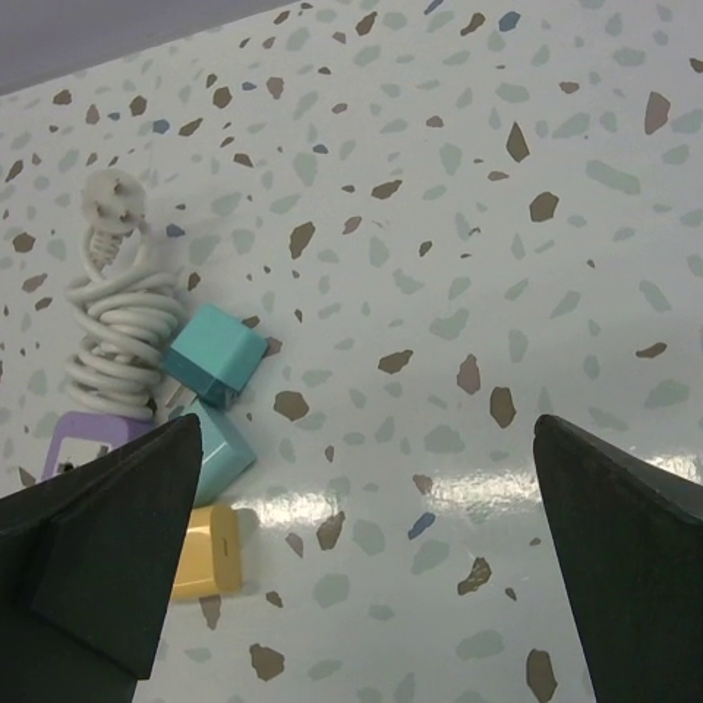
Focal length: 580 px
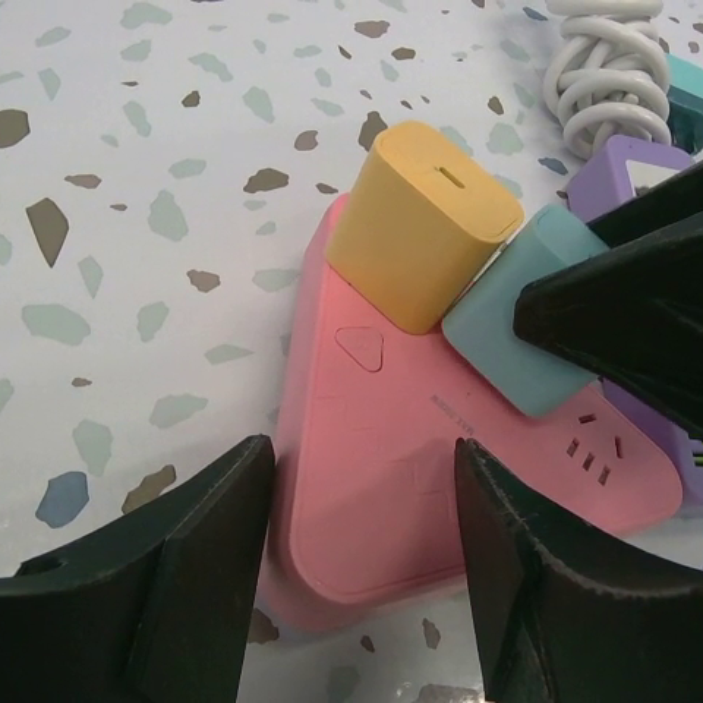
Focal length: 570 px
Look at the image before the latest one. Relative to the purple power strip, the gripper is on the right.
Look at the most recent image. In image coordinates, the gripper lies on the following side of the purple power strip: left.
